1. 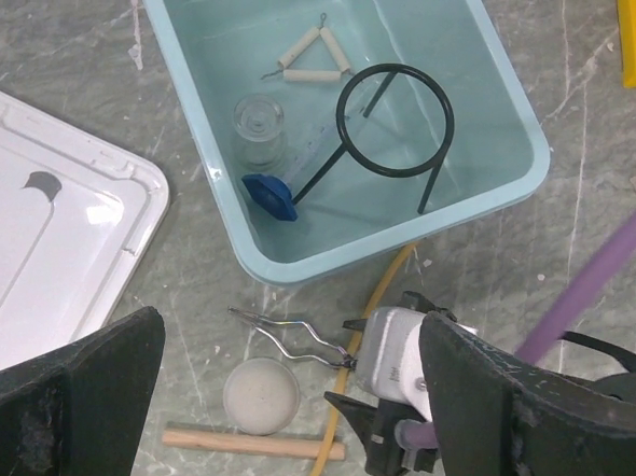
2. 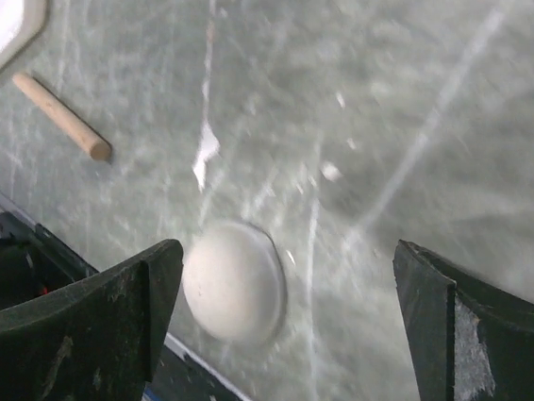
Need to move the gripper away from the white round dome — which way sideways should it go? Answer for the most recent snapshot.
Right.
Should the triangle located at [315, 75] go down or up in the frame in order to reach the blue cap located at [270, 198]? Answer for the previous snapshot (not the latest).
Down.
